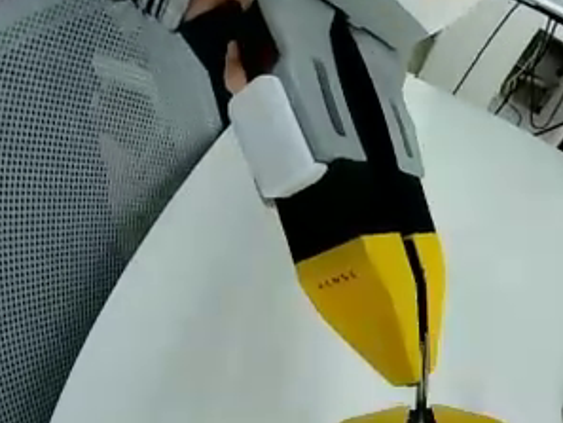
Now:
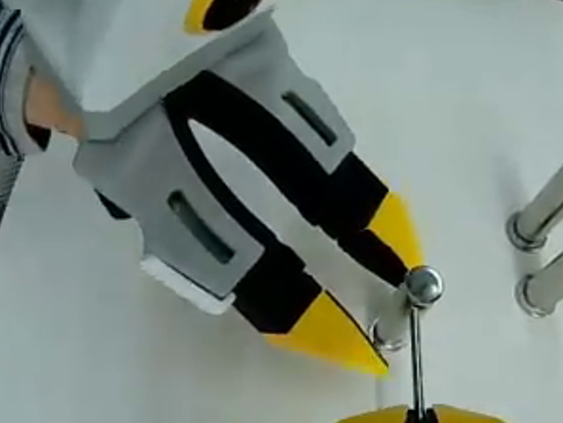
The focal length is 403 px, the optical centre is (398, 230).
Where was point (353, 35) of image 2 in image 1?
[483, 206]
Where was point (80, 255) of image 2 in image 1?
[228, 328]
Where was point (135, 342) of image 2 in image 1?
out of view
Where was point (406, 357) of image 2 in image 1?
out of view
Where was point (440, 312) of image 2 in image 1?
out of view
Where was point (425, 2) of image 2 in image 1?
[540, 187]
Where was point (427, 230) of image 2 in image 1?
[510, 399]
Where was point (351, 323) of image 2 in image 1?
out of view
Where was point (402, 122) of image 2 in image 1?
[509, 304]
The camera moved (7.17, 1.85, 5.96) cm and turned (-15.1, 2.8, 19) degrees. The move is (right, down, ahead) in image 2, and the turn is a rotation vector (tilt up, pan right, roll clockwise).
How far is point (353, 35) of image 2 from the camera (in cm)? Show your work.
Match in image 1: (483, 206)
Lens distortion: too large to triangulate
Depth: about 29.9 cm
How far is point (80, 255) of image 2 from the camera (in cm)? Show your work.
Match in image 1: (228, 328)
Lens distortion: too large to triangulate
Depth: about 16.1 cm
